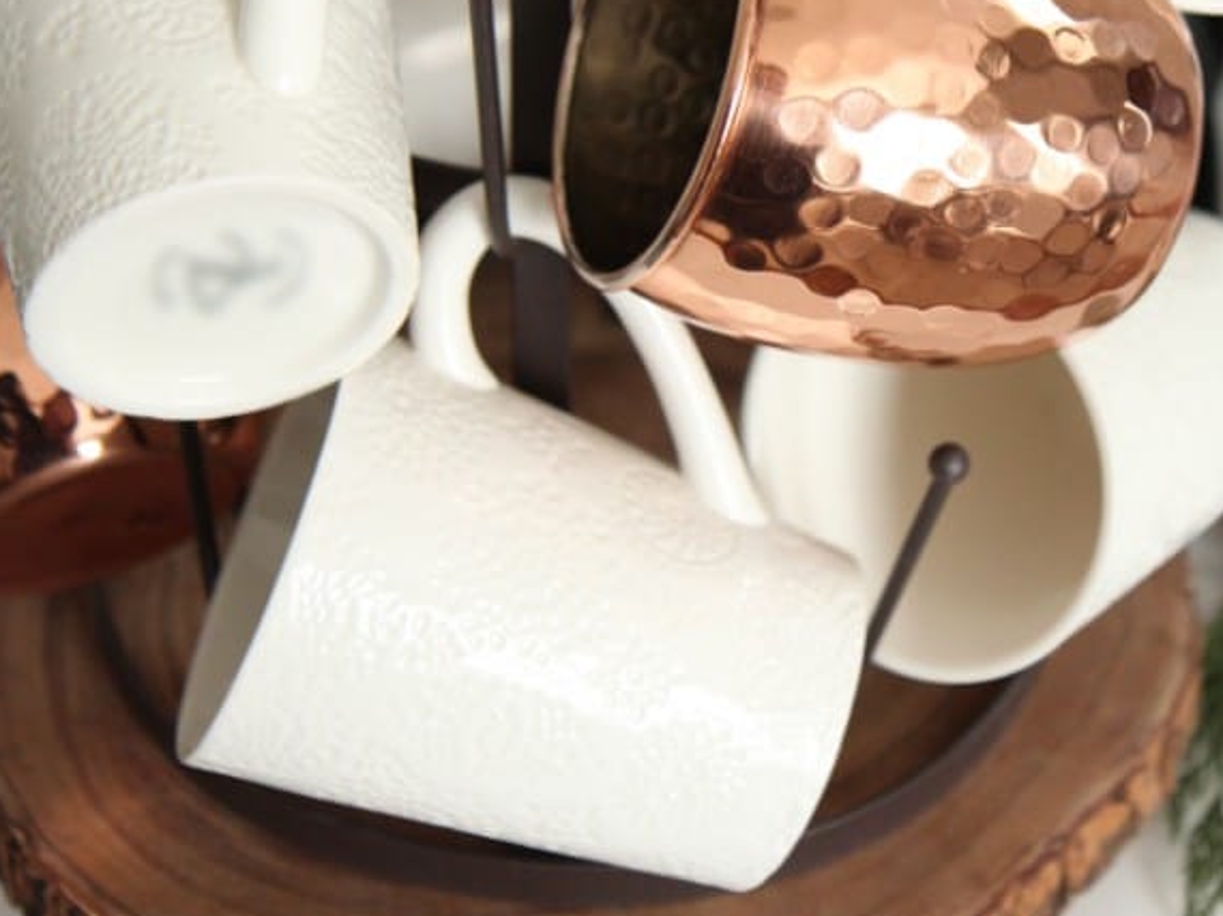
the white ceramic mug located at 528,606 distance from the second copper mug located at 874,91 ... 11 centimetres
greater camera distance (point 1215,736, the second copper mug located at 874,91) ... Point 1215,736
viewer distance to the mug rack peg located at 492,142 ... 57 centimetres
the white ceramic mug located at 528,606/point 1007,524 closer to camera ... The white ceramic mug located at 528,606
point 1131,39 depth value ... 55 centimetres
